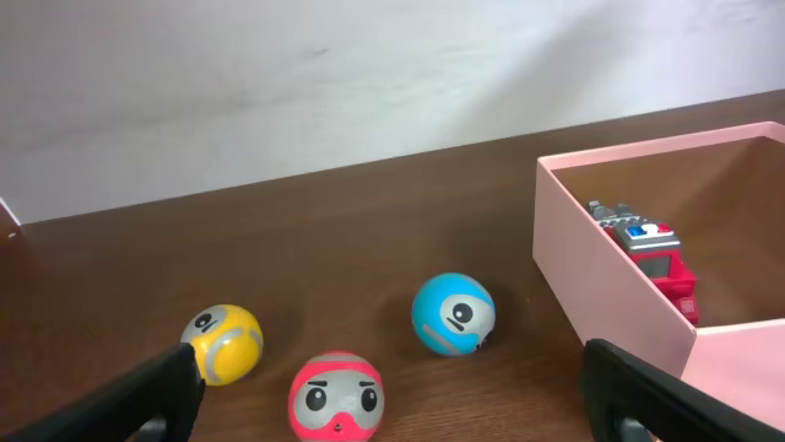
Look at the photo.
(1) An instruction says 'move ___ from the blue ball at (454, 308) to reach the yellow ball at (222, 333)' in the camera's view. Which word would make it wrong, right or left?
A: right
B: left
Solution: A: right
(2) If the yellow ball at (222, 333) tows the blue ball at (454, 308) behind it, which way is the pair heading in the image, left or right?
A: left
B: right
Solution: A: left
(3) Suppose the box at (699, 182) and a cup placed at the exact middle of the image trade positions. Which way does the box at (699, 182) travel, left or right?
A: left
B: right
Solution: A: left
